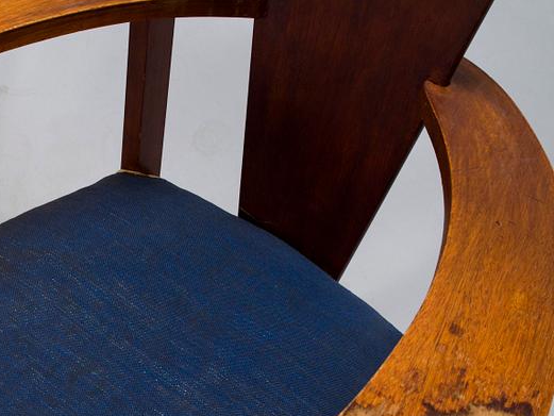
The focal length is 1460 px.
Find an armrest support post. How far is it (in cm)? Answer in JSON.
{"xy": [147, 95], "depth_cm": 158.7}
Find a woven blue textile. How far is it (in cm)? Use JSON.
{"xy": [96, 382], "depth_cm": 139.6}
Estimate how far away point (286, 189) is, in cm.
160.0
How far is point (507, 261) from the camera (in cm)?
128.7
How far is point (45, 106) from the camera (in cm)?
253.1
